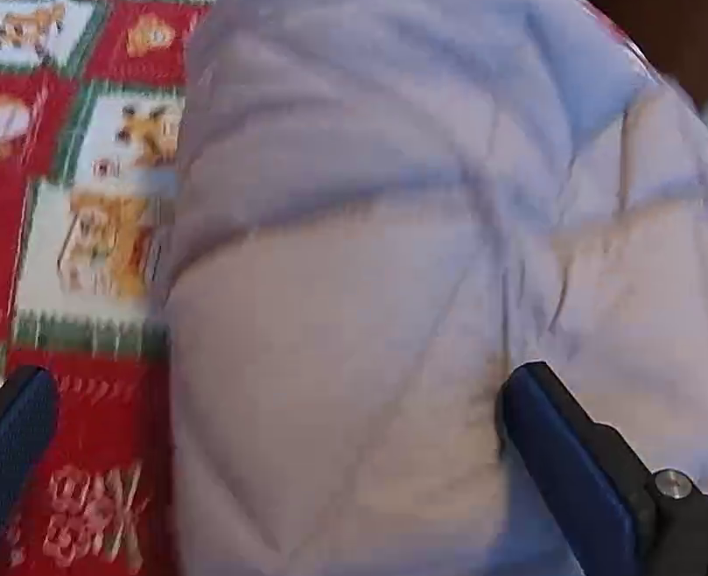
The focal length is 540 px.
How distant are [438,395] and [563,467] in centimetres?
3.1

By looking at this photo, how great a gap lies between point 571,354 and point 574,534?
0.171 feet

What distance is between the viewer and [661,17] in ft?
6.506

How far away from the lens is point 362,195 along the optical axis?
122mm

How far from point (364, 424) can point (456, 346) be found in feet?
0.088

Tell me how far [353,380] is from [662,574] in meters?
0.069

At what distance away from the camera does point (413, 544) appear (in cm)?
9.3

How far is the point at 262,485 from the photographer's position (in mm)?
97

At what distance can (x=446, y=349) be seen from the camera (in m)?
0.114

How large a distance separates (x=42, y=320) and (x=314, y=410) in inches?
3.78

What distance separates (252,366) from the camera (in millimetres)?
106

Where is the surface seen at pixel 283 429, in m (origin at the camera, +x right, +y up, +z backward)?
(-0.013, -0.027, -0.101)

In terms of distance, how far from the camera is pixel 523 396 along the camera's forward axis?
0.108 meters

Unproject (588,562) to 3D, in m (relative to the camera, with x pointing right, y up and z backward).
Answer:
(0.042, -0.049, -0.081)

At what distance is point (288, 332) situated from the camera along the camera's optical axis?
0.109 meters

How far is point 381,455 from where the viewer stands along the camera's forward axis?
102 millimetres

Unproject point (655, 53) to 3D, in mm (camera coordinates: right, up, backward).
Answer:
(1437, 995, -2055)

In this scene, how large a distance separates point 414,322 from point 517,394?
27 millimetres
